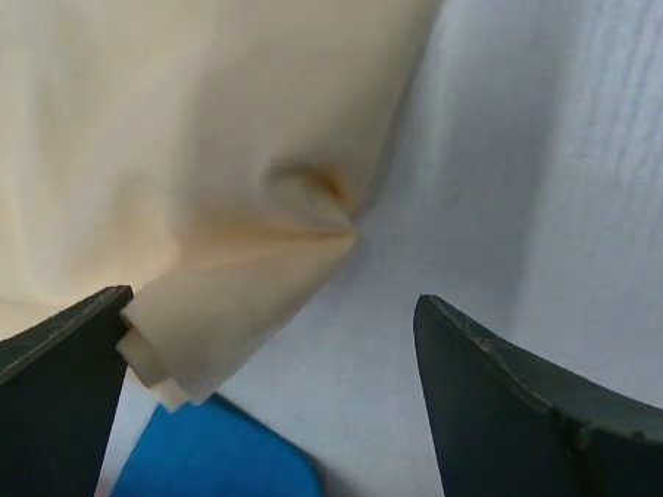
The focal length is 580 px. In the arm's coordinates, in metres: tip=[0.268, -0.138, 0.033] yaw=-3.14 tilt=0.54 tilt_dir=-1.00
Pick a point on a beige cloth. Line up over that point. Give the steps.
Beige cloth: at (106, 83)
Going straight down, the gripper lands at: (276, 300)
Offset right in the image ≈ -0.059 m
Offset up in the image ≈ 0.050 m
Image right, in the arm's axes = (cos(yaw), sin(yaw)) = (cos(-3.14), sin(-3.14)) = (-1.000, -0.002)
Image up, in the arm's axes = (-sin(yaw), cos(yaw)) = (0.002, -1.000)
Move = offset right × image right + offset up × image up = -0.059 × (-1.000, -0.002) + 0.050 × (0.002, -1.000) = (0.059, -0.050) m
New position = tip + move = (0.268, -0.138) + (0.059, -0.050) = (0.327, -0.188) m
Length of the move = √(0.059² + (-0.050)²) = 0.077 m
Already lined up (within 0.02 m)? 0.077 ≥ 0.02, so no
